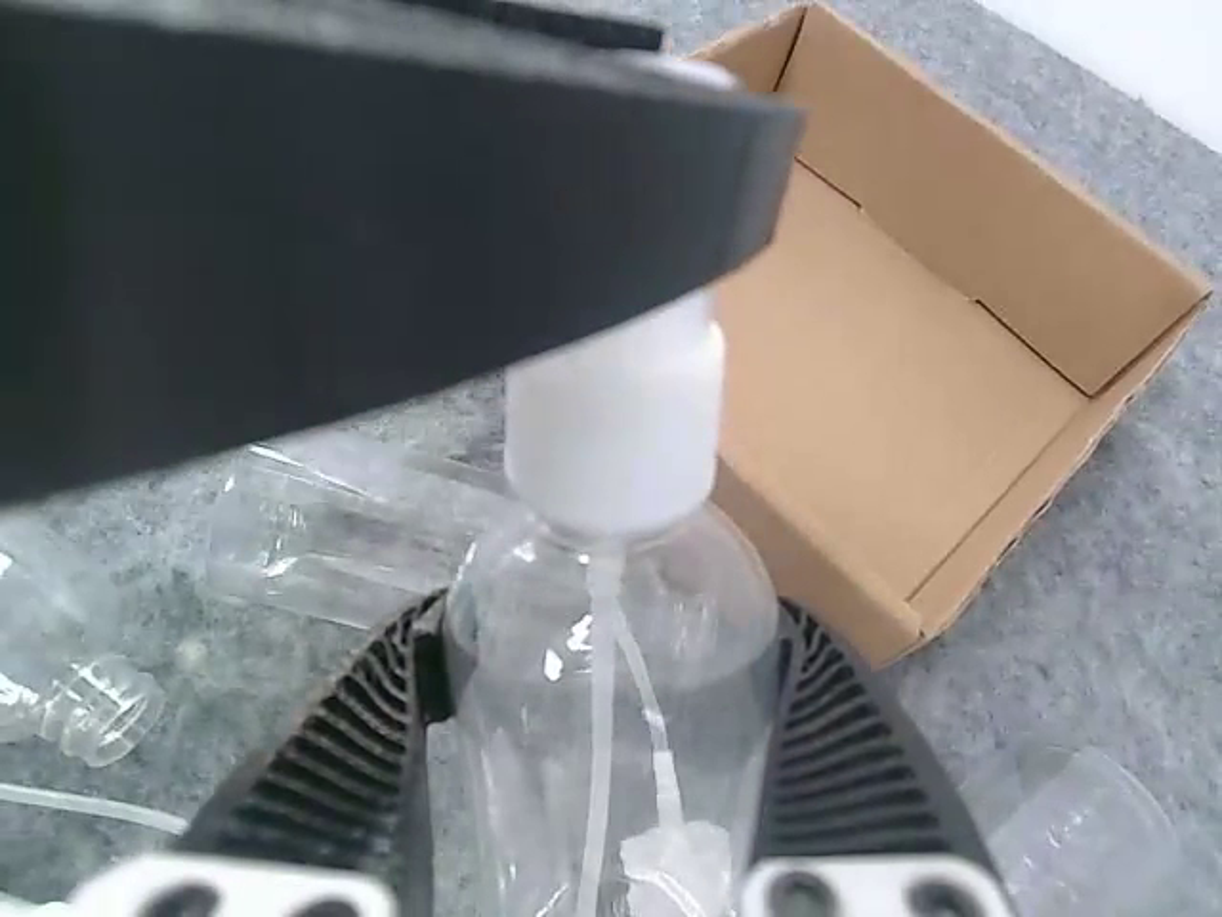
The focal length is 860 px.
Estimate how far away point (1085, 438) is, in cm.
23.7
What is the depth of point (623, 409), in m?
0.090
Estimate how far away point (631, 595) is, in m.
0.105
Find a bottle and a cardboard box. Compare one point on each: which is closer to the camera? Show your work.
Bottle: pixel (613, 616), depth ≈ 10.6 cm
Cardboard box: pixel (944, 325), depth ≈ 30.0 cm
Compare the depths: 10.6 < 30.0
Closer: bottle
